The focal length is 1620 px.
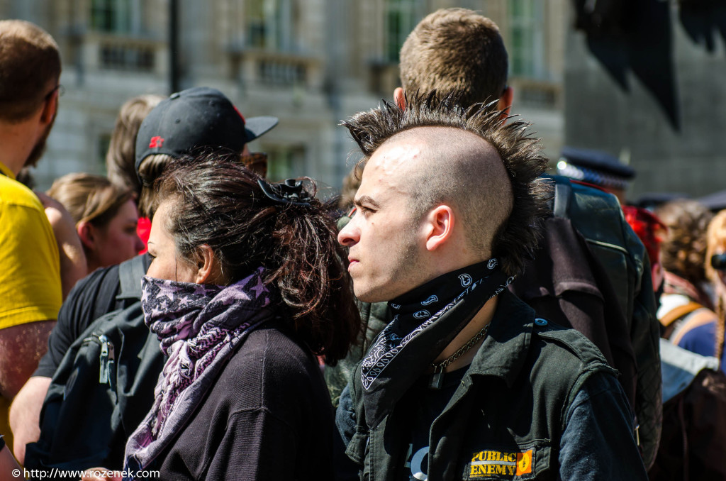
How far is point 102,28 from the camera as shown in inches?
1390

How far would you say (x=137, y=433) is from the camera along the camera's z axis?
174 inches

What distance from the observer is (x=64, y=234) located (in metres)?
6.40

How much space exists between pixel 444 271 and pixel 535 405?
487mm

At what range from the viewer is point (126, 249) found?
25.6 feet

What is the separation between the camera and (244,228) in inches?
179

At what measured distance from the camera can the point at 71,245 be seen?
21.1 feet

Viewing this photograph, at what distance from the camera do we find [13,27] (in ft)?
19.2

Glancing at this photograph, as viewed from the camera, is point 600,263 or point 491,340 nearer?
point 491,340

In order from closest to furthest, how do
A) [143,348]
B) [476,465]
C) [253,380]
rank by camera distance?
[476,465]
[253,380]
[143,348]

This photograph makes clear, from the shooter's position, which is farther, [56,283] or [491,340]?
[56,283]

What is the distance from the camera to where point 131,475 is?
4.24 metres

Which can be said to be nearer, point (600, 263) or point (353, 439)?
point (353, 439)

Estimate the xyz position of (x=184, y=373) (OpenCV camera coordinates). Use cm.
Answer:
(-47, 35, 430)

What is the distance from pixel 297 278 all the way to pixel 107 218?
333 centimetres

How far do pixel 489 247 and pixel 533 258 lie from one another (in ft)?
0.66

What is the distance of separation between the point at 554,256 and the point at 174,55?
13559 mm

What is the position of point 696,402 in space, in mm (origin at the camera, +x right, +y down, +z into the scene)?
(1372, 666, 6648)

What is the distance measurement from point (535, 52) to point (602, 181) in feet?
121

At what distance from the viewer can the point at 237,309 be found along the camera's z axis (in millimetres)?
4328

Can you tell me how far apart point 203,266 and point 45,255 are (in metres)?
0.99

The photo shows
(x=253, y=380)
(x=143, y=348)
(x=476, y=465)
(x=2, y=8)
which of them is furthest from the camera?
(x=2, y=8)

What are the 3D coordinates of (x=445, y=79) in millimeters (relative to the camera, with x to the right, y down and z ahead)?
(271, -527, 5309)
